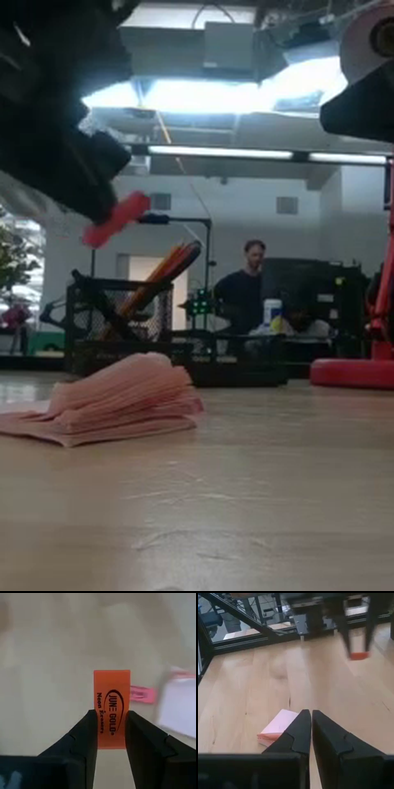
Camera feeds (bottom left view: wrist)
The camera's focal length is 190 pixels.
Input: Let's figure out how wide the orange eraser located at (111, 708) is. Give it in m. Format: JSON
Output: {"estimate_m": 0.018}
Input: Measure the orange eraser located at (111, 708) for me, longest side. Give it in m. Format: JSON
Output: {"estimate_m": 0.046}
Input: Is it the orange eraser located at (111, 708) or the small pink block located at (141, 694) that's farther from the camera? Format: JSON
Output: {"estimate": "small pink block"}
